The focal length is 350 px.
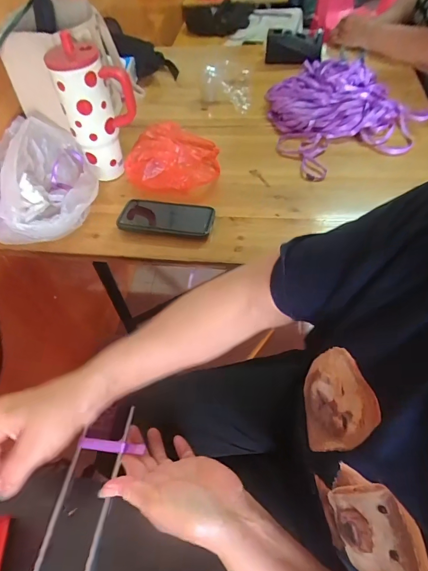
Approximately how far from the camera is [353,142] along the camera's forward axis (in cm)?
72.3

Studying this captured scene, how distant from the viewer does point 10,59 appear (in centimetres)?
62.4

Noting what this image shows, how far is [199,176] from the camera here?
65.5 cm

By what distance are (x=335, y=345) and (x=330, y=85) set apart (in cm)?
65.9

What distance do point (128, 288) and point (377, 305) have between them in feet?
4.296

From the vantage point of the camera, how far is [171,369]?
0.367 m

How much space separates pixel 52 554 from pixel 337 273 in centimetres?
37.3

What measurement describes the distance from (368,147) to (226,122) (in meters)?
0.316

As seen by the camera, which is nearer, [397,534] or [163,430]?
[397,534]

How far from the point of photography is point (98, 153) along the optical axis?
0.655m

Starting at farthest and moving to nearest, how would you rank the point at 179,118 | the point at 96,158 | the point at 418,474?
the point at 179,118, the point at 96,158, the point at 418,474

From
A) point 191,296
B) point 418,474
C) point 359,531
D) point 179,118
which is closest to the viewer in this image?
point 418,474

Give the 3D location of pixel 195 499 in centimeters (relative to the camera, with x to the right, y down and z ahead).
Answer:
(-1.6, 18.2, 29.5)

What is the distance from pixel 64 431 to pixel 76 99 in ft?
1.698

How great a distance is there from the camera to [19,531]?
35.0 centimetres

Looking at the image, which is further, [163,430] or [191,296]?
[163,430]

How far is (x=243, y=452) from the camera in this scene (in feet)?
1.753

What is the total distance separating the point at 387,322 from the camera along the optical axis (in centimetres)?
26.5

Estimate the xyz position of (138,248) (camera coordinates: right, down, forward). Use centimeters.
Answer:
(-12.7, -6.2, 58.9)

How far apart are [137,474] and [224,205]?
45.8cm

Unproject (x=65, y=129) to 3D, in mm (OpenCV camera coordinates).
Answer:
(-294, -307, 690)

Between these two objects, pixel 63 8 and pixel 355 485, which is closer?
pixel 355 485

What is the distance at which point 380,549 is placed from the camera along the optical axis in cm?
26.3
